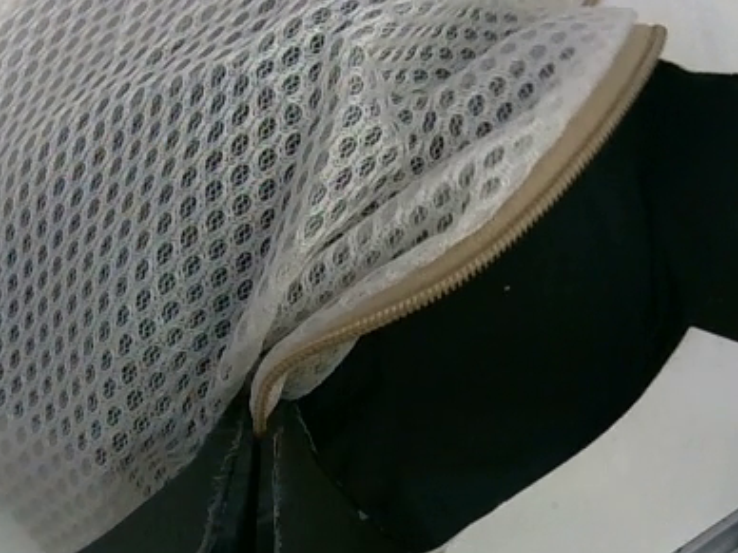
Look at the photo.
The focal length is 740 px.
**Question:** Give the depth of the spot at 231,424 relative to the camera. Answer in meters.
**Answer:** 0.123 m

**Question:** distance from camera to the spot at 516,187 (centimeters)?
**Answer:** 12.1 cm

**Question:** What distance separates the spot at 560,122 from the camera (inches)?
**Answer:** 4.8 in

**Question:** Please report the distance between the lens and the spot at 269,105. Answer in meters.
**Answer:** 0.136 m

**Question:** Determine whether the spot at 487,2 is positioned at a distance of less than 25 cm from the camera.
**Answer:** yes

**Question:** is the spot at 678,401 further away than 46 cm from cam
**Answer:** no

